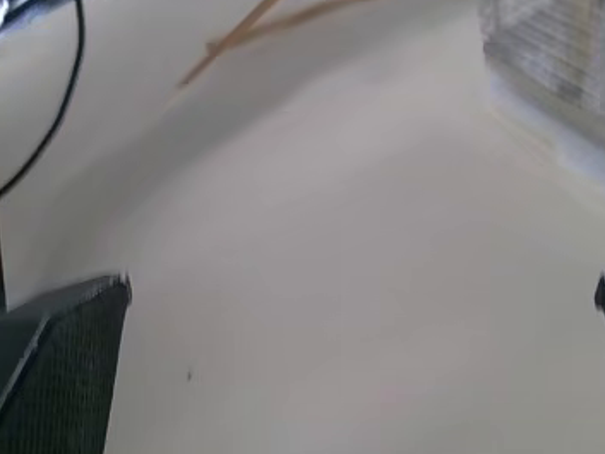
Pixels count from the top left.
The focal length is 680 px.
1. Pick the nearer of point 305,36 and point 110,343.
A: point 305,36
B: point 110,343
B
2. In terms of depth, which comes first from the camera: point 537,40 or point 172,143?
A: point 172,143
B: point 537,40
B
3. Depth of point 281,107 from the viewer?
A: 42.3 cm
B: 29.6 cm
A
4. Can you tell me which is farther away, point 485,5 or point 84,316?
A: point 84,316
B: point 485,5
B
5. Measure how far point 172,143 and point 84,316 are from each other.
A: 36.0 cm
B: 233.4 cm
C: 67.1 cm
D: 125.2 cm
A
